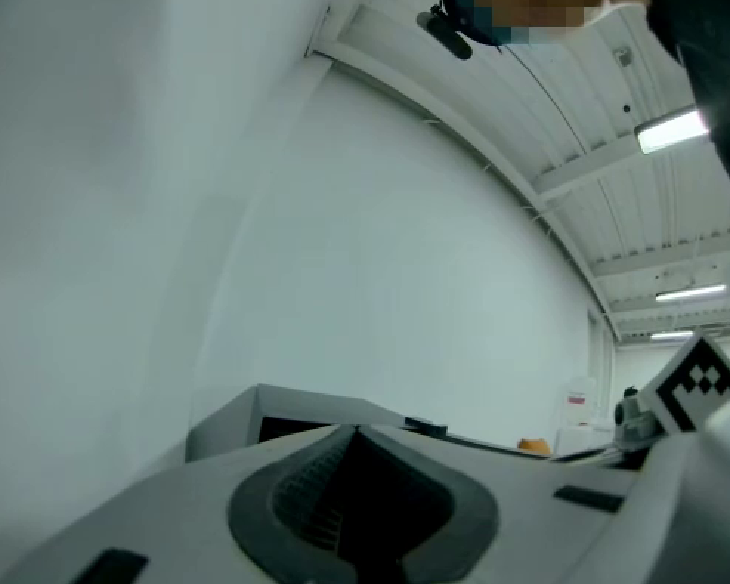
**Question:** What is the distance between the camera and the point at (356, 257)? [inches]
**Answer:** 32.8

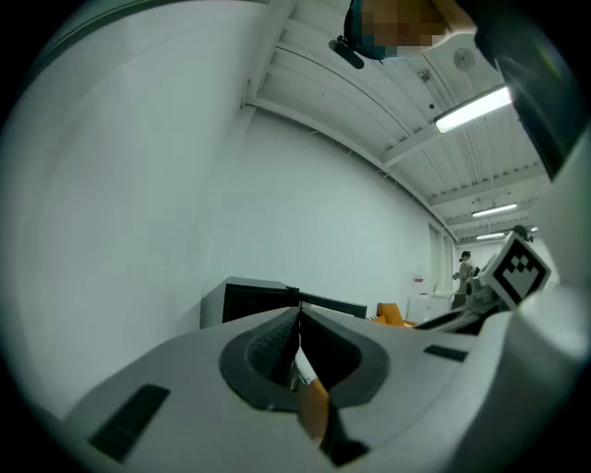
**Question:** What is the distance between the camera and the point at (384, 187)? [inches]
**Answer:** 76.9

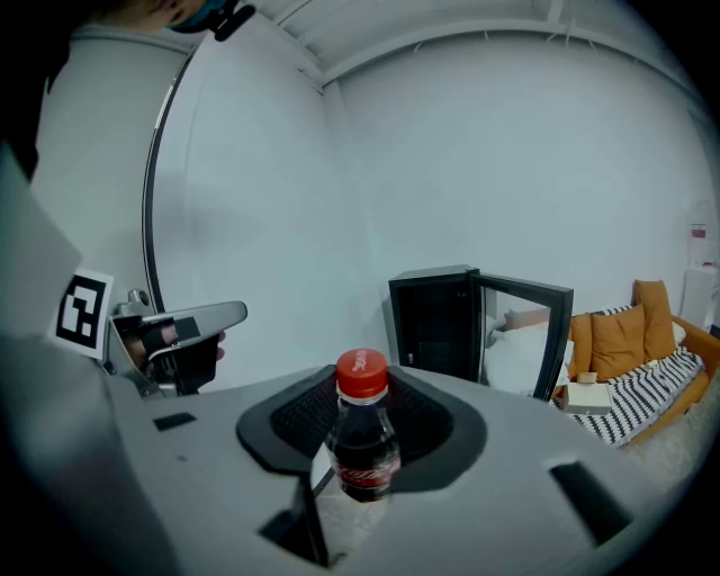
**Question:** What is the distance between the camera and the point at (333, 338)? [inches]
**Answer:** 33.4

